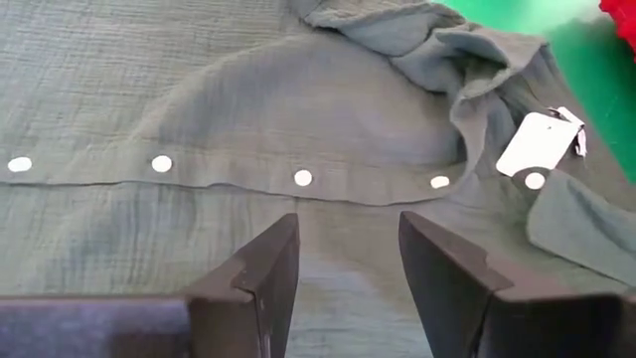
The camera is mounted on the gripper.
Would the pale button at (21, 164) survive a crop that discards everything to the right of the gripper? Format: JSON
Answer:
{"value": "yes"}
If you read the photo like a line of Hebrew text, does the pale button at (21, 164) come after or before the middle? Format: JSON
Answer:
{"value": "after"}
